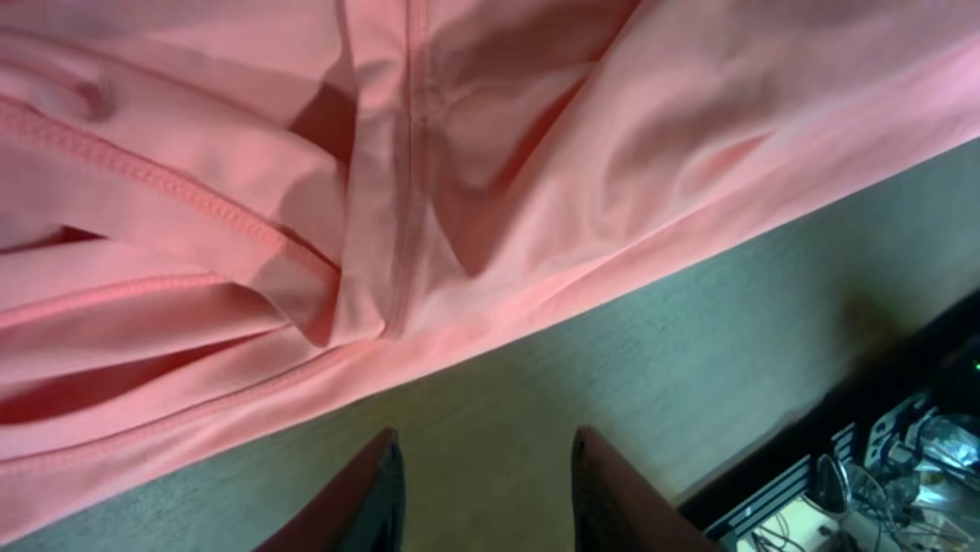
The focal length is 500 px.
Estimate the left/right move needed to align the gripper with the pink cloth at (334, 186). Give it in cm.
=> Left by 4.4 cm
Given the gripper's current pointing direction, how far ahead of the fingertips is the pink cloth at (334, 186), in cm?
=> 6.6 cm
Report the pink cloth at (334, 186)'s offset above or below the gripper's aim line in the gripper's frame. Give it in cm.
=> Up by 3.3 cm
